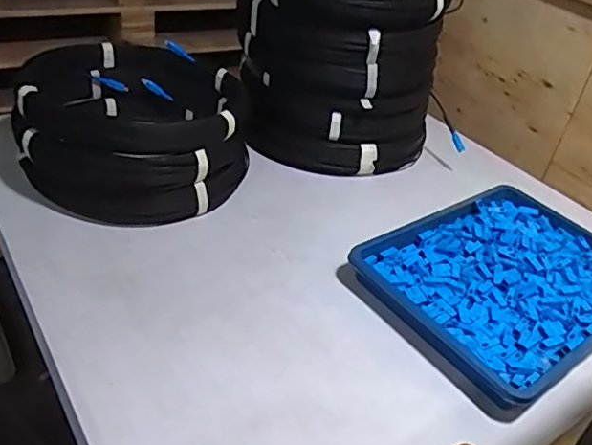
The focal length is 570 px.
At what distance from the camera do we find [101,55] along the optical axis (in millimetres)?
759

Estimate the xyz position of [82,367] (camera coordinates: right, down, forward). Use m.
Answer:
(-0.188, 0.128, 0.500)

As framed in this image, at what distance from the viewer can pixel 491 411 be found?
1.755 ft

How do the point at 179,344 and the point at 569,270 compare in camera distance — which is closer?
the point at 179,344

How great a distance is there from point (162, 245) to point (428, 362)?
319mm

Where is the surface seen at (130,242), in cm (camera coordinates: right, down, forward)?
(-19.0, 2.3, 65.1)

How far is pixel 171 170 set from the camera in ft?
2.13

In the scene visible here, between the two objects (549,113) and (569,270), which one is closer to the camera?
(569,270)

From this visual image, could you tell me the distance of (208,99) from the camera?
2.850 feet

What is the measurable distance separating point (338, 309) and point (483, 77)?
660 mm

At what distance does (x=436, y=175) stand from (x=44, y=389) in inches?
40.55

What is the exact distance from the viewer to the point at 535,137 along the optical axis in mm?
1004

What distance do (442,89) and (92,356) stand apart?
0.89 metres

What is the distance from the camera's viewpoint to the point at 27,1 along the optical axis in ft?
4.14

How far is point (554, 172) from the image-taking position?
995 mm

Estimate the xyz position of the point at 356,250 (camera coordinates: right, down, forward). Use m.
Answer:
(0.068, 0.031, 0.638)

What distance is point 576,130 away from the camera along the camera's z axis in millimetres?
948

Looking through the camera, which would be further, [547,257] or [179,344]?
[547,257]

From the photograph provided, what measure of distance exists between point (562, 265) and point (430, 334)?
0.697 ft

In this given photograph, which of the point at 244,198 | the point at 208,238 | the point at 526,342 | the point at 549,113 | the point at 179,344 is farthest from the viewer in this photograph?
the point at 549,113

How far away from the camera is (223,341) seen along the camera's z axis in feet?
1.81

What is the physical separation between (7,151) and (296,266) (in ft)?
1.42

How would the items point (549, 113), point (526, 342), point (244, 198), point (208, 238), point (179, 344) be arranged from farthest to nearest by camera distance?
point (549, 113) > point (244, 198) > point (208, 238) > point (526, 342) > point (179, 344)
